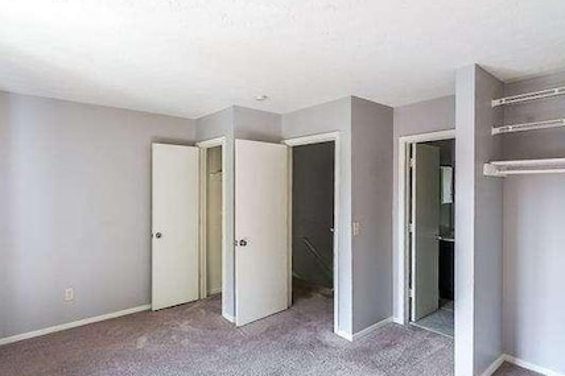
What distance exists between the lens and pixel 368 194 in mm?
3281

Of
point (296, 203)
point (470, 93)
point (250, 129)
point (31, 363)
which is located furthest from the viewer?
point (296, 203)

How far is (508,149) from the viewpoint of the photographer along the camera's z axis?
2.60 meters

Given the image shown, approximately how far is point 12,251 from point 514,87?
4.60 metres

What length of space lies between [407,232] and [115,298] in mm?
3229

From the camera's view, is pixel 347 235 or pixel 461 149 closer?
pixel 461 149

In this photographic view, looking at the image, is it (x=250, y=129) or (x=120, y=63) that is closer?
(x=120, y=63)

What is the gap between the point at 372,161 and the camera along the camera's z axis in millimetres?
3319

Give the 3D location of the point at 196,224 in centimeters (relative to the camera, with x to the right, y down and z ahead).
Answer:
(-105, 46, 422)

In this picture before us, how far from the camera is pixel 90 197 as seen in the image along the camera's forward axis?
3.67m

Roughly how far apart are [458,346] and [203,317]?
8.28ft

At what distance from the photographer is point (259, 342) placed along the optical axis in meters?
3.08

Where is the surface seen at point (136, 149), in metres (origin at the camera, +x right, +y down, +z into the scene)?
(-1.62, -0.42, 3.93)

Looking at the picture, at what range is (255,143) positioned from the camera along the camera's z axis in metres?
3.59

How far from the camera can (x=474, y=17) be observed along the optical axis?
1.73 meters

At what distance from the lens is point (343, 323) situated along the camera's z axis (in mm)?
3166

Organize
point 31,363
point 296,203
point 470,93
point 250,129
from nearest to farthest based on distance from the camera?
point 470,93 → point 31,363 → point 250,129 → point 296,203

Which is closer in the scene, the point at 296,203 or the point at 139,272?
the point at 139,272

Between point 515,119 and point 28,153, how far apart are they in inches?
169

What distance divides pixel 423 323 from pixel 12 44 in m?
4.07

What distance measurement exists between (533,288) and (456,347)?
814 millimetres

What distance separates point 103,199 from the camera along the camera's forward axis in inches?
147

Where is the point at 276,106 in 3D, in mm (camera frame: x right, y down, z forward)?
(-49, -857, 3611)
